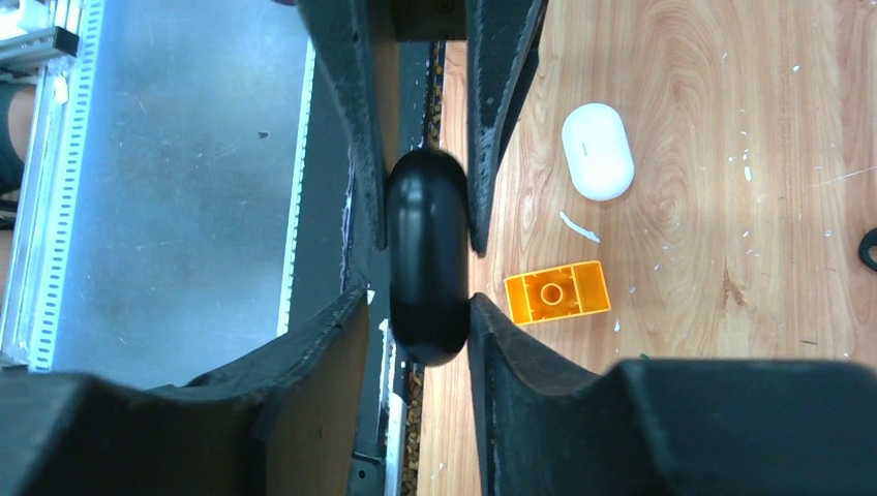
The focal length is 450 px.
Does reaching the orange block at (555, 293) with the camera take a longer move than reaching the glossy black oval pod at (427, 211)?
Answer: yes
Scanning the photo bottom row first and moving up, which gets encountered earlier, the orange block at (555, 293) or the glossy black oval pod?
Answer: the orange block
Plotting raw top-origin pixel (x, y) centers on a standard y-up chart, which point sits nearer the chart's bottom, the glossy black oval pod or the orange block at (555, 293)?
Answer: the glossy black oval pod
